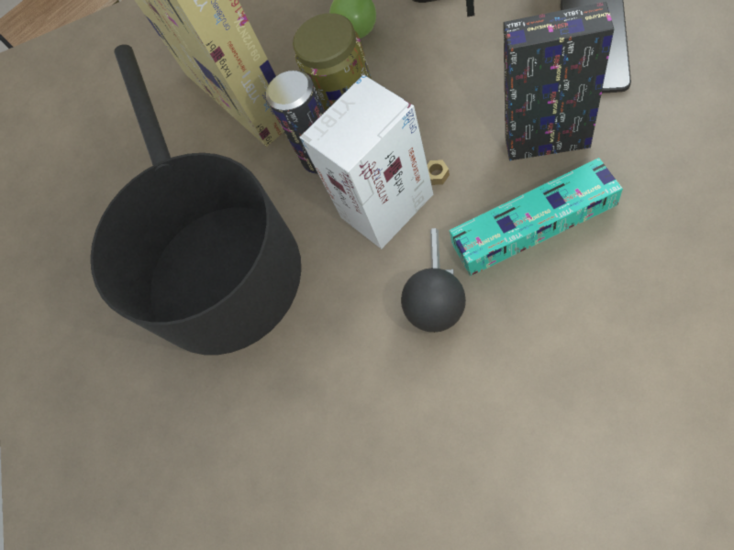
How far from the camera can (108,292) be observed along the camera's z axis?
2.119ft

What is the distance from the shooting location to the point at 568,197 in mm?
647

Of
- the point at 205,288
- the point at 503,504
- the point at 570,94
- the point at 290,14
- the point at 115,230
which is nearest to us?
the point at 503,504

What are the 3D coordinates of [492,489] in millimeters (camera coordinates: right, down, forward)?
(119, 203, 583)

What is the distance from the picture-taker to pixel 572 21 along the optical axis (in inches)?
21.85

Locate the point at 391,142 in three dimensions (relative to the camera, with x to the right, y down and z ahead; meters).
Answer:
(0.023, -0.127, 0.588)

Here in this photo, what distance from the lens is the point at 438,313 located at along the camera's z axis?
60.5cm

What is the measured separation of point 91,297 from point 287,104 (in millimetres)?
355

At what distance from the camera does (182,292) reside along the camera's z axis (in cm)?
73.9

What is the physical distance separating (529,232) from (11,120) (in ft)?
2.587

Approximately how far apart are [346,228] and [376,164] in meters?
0.152

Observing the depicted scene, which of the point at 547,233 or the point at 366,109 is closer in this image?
the point at 366,109

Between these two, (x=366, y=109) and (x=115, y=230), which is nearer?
(x=366, y=109)

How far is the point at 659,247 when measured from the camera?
25.27 inches

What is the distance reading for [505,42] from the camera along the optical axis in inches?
22.91

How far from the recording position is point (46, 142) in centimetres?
89.7

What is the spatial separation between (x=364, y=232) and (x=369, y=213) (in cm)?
6.9

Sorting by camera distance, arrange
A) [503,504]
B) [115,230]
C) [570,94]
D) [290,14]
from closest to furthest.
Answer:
[503,504] < [570,94] < [115,230] < [290,14]

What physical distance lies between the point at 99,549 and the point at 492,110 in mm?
661

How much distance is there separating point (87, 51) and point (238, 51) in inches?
16.47

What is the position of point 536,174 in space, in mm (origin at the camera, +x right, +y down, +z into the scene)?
(194, -115, 706)

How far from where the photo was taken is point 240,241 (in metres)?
0.751

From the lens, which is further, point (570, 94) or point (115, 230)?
point (115, 230)
